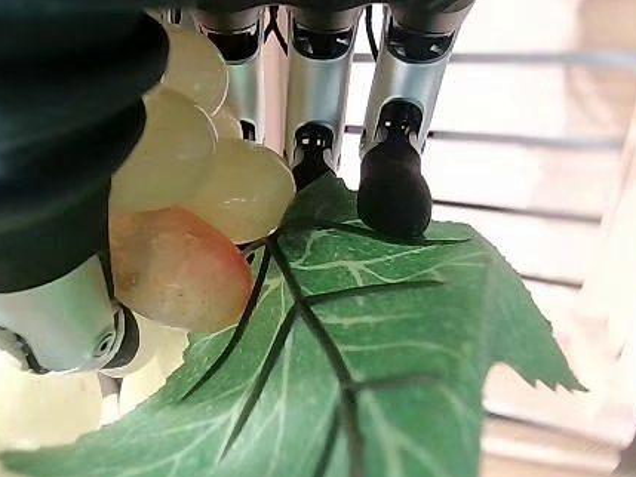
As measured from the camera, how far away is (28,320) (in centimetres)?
7.3

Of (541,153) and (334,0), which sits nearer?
(334,0)

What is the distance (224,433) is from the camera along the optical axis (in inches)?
3.15

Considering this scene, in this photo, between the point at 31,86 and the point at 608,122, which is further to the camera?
the point at 608,122

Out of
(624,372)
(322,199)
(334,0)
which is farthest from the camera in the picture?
(624,372)

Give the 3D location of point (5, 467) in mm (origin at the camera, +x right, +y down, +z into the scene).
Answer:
(-52, 38, 73)

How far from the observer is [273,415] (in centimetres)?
8.1

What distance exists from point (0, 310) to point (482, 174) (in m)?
0.517

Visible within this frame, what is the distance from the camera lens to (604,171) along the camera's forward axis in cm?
49.2

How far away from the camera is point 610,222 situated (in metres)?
0.498

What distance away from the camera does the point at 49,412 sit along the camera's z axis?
114 millimetres

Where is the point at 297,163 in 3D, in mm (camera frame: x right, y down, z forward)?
(-7, -25, 158)

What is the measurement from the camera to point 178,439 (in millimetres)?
80

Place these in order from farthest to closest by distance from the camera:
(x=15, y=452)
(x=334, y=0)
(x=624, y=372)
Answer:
1. (x=624, y=372)
2. (x=334, y=0)
3. (x=15, y=452)

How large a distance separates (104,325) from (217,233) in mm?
28

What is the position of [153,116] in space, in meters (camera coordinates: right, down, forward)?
(-0.030, -0.022, 0.085)

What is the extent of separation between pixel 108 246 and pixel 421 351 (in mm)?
59

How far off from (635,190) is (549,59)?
0.470 ft

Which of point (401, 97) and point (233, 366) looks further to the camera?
point (401, 97)

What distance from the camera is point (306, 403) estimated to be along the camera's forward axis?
81 millimetres

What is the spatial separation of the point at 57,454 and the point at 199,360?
0.096 ft

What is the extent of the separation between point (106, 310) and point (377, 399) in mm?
50

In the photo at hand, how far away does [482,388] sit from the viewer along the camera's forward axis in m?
0.083
